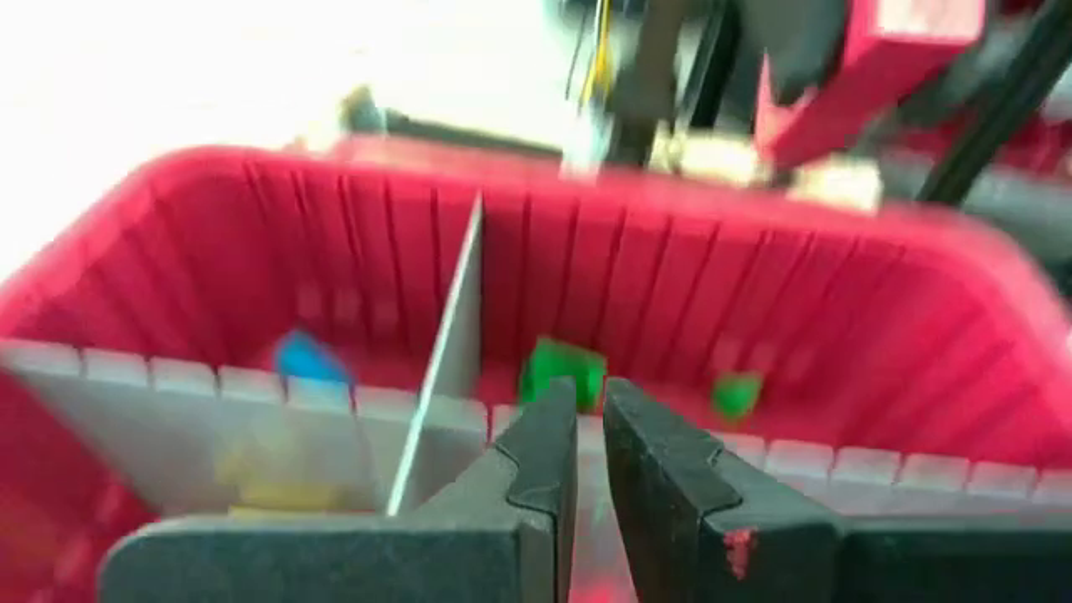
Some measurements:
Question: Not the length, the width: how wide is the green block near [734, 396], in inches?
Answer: 1.6 in.

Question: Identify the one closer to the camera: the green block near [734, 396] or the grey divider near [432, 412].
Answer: The grey divider.

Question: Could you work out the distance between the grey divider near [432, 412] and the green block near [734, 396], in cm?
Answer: 31.4 cm.

